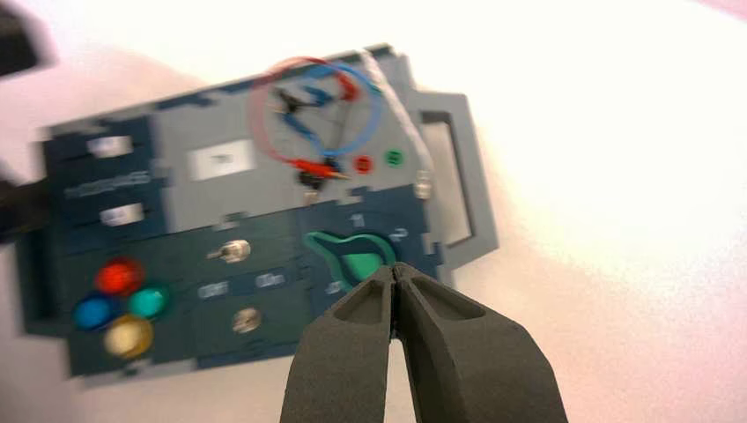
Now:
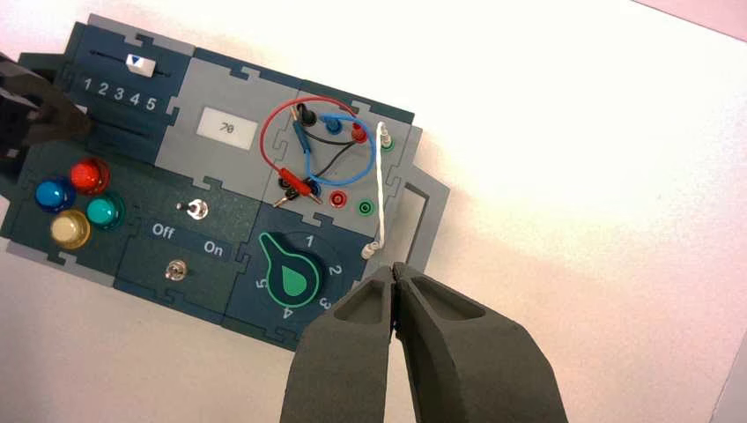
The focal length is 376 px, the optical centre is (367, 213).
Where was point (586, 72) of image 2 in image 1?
[692, 114]
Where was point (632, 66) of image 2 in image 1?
out of view
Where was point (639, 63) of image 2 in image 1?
out of view
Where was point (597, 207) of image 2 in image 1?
[699, 271]
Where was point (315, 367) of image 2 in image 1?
on the gripper
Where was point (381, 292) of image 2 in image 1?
on the gripper
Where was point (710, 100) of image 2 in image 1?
out of view
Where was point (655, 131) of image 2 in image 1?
out of view
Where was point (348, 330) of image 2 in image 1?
on the gripper
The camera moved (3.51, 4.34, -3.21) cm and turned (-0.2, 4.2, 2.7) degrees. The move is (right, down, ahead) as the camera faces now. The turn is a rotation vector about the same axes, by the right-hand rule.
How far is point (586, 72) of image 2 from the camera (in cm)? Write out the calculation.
Match in image 1: (692, 114)
Lens distortion: small
Corrected for the turn = (692, 114) rotated by (0.2, -4.2, -2.7) degrees = (642, 105)
Shift in x = 642 − 586 = 56 px
Pixels from centre = 642 − 367 = 275 px
Depth = (focal length × move right − pixels from centre × move ahead) / shift = (376 × 3.51 − 275 × (-3.21)) / 56 = (1319.76 − (-882.75)) / 56 = 2202.51 / 56 = 39.3 cm
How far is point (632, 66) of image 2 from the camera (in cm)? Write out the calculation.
Match in image 1: out of view, so can't triangulate
Estimated depth ≈ 38.6 cm
